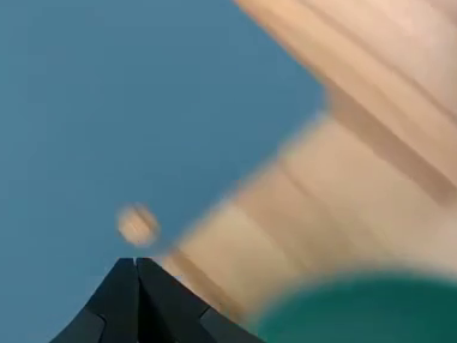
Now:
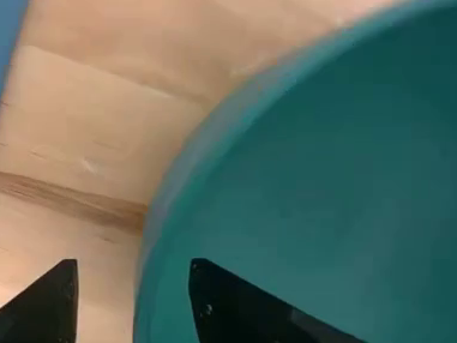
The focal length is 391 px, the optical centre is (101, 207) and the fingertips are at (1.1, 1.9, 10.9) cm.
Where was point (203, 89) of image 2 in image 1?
[308, 263]
